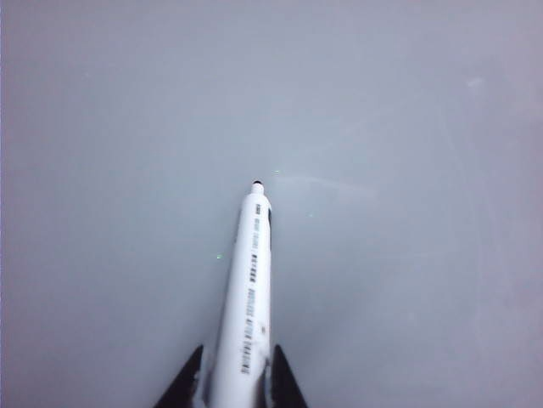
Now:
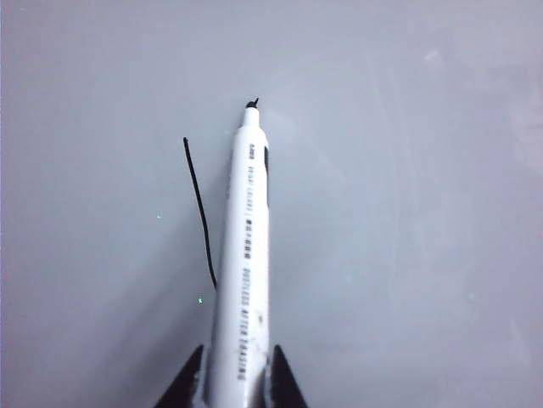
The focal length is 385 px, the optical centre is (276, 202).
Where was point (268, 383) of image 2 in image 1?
on the gripper
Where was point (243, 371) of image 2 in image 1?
moved
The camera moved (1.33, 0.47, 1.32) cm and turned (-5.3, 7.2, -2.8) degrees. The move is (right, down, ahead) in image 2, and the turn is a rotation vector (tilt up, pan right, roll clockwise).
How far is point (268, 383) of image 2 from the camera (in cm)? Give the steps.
Match in image 1: it moves with the camera, so can't triangulate
Depth by eye ≈ 8.2 cm
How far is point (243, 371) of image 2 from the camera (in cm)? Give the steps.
Match in image 1: it moved, so can't triangulate
Depth by eye ≈ 8.1 cm
